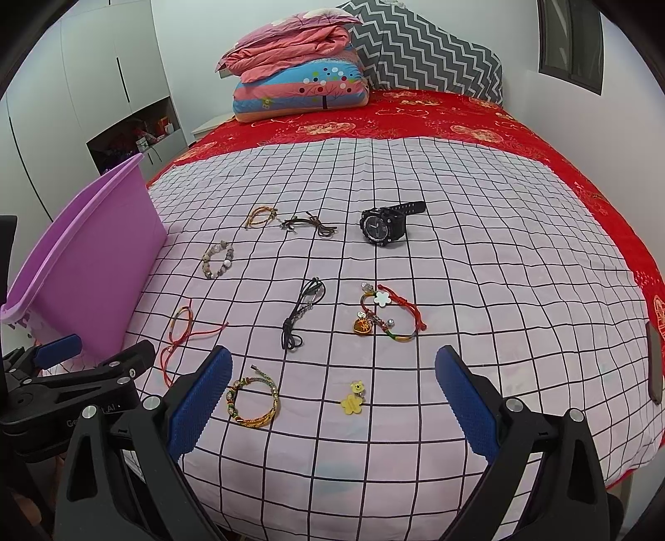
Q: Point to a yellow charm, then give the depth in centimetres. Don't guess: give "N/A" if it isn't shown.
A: 354,399, 22.9 cm
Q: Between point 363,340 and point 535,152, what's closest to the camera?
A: Point 363,340
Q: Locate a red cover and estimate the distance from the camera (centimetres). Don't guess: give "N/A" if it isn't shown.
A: 456,121, 83.8 cm
